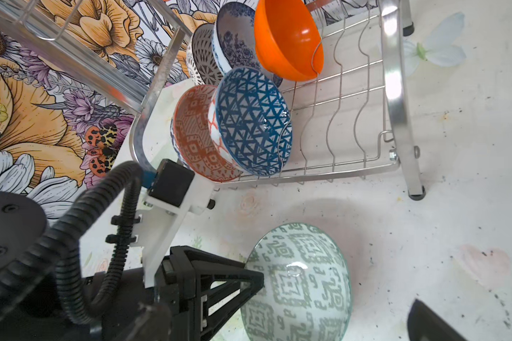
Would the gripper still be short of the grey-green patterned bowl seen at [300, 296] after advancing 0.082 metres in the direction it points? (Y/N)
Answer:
Y.
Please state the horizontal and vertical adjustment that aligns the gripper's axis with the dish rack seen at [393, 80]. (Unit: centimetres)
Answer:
Right by 7.0 centimetres, up by 7.0 centimetres.
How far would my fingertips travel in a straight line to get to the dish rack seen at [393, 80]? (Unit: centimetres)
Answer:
About 14.2 centimetres.
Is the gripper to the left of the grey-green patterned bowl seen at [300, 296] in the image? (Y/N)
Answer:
Y.
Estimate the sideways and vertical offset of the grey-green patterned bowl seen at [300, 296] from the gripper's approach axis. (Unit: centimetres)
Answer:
Right by 1.6 centimetres, down by 14.1 centimetres.
